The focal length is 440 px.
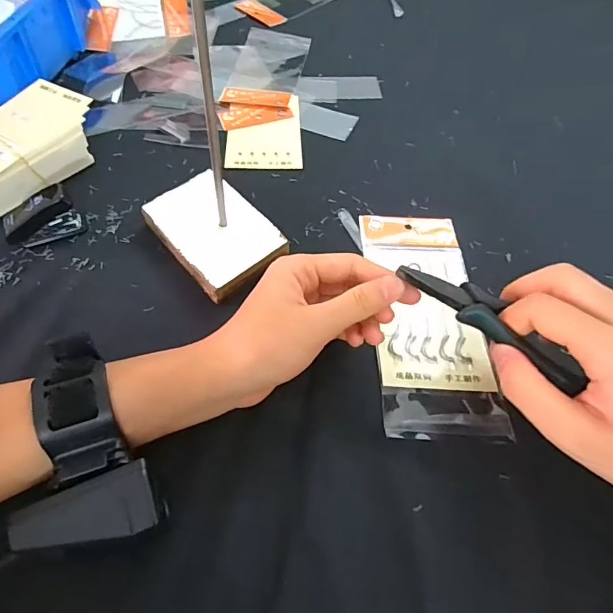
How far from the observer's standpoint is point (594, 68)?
0.521 metres

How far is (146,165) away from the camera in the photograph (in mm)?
374

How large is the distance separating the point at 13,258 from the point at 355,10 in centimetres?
51.2

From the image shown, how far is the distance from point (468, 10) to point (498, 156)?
30.8 cm

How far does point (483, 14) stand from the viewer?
0.582m

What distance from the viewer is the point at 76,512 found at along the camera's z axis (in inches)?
7.77

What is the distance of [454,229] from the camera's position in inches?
14.19

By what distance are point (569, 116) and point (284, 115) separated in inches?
11.22

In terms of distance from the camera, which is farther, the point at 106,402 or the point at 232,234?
the point at 232,234

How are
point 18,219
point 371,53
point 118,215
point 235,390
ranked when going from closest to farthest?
point 235,390 → point 18,219 → point 118,215 → point 371,53

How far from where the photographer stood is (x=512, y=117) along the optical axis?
45.2cm

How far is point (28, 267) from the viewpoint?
304 mm

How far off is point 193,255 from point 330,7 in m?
0.449

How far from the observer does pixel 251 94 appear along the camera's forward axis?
43.6 centimetres

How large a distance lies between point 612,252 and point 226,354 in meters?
0.310

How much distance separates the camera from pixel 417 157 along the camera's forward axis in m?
0.402

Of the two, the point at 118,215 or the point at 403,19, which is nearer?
the point at 118,215

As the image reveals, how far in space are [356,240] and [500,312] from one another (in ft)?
0.415

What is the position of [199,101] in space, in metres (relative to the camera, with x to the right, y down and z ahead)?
(-0.113, -0.214, 0.429)

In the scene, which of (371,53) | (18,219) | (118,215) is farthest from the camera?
(371,53)

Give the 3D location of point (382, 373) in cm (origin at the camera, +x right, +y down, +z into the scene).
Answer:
(4.5, 4.1, 28.6)

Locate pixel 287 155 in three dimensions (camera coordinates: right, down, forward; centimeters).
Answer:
(-2.1, -14.0, 39.2)

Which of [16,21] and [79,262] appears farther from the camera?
[16,21]
